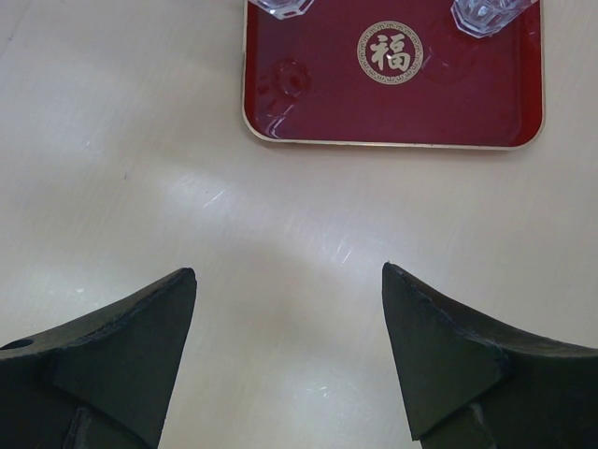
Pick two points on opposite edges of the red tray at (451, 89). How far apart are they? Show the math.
Physical size ≈ 23.6 cm
Edges: (245, 67), (542, 77)
Size in pixels = √((542 − 245)² + (77 − 67)²) = 297 px
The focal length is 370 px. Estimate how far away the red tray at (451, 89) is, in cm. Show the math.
Depth = focal length × physical size / size in pixels = 370 × 23.6 / 297 = 29.4 cm
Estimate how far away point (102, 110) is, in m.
0.298
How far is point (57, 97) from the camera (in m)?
0.299
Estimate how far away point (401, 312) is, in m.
0.122
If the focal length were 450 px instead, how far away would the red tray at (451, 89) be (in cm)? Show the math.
Depth = focal length × physical size / size in pixels = 450 × 23.6 / 297 = 35.8 cm
